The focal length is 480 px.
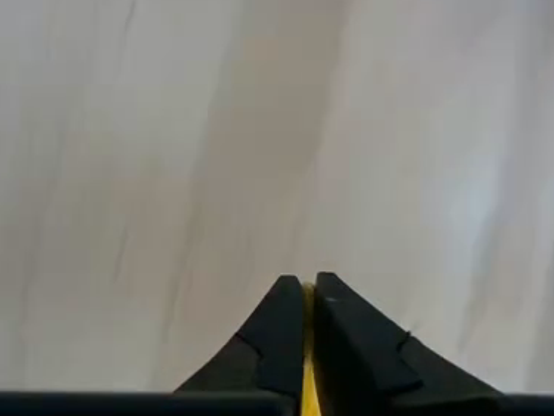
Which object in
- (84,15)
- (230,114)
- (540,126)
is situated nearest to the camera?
(84,15)

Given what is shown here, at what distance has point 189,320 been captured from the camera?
0.184 meters

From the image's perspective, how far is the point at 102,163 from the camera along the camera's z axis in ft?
0.552

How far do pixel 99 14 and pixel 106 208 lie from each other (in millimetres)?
68

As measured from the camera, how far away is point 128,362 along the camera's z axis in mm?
177

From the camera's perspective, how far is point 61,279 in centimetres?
16.6

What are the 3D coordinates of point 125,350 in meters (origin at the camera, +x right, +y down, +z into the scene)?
(-0.057, 0.053, 0.176)

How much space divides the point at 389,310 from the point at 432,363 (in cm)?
15.7

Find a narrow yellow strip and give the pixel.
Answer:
(307, 387)

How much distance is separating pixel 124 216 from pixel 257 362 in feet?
0.399

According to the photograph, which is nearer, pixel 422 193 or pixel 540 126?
pixel 422 193

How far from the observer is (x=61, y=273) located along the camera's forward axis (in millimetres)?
166

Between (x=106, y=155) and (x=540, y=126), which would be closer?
(x=106, y=155)

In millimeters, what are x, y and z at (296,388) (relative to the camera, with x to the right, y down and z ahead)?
(2, 23, 60)

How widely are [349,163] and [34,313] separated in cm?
13.5

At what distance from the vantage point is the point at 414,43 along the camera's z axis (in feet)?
0.698

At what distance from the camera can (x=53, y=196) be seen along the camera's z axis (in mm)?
163

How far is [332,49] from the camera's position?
0.650 ft
